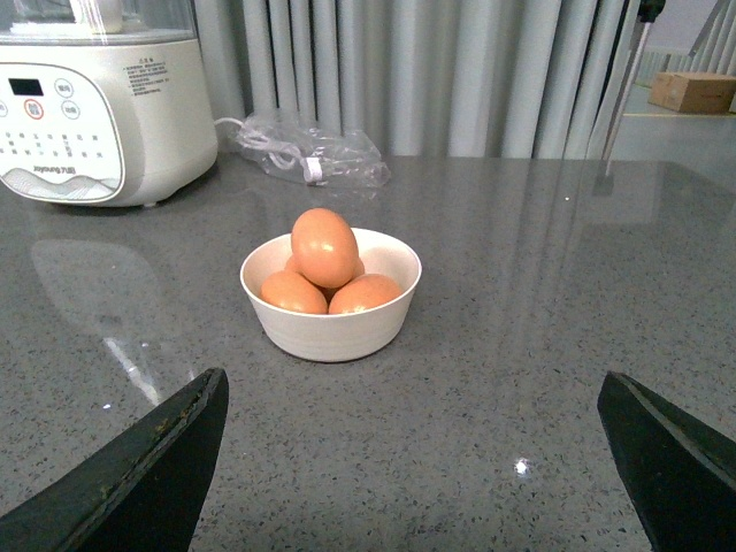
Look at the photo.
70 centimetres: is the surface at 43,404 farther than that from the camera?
no

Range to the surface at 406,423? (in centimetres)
Somewhere near 25.1 centimetres.

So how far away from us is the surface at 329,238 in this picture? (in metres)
I'd estimate 0.294 metres.

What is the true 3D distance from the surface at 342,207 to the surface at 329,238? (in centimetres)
About 24.2 centimetres apart.

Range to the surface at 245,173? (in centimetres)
Maybe 62.9 centimetres.

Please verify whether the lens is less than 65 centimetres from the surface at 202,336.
yes

